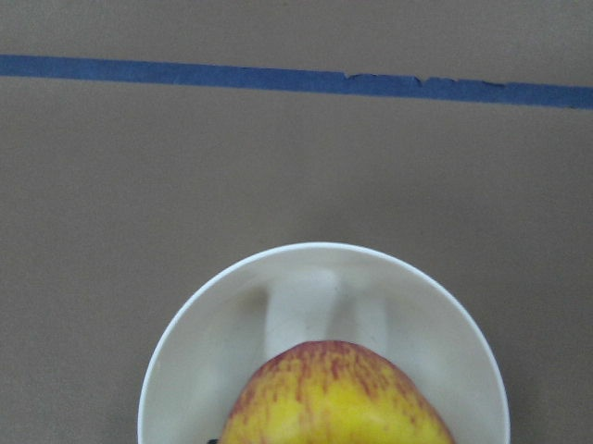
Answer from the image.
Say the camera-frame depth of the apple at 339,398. 13.1 centimeters
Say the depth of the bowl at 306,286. 16.9 centimeters
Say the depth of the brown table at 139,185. 18.7 centimeters
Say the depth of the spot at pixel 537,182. 18.1 centimeters
